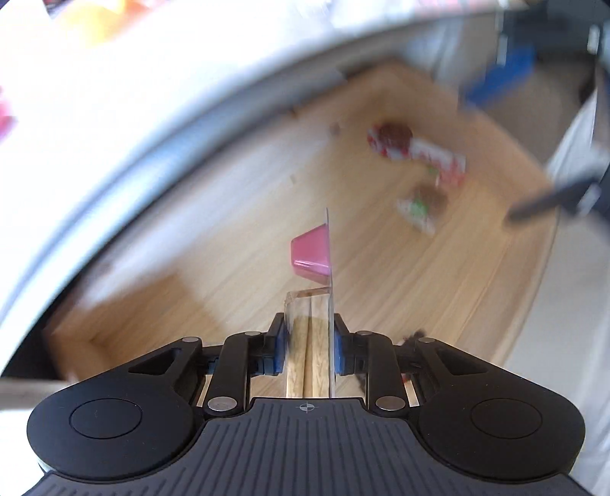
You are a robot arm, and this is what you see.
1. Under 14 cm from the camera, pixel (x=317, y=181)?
nope
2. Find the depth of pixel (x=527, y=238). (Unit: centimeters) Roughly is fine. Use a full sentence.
In camera coordinates, pixel (x=527, y=238) has a depth of 23 cm.
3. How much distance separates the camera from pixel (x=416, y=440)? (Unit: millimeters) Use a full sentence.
The distance between the lens and pixel (x=416, y=440) is 47 mm.
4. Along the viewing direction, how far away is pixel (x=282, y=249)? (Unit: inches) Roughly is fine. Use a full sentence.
Pixel (x=282, y=249) lies at roughly 10 in from the camera.
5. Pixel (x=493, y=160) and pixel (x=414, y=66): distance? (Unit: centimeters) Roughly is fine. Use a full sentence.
The Euclidean distance from pixel (x=493, y=160) to pixel (x=414, y=66) measures 14 cm.
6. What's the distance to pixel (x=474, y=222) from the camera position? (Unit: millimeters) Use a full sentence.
In this image, the depth of pixel (x=474, y=222) is roughly 262 mm.
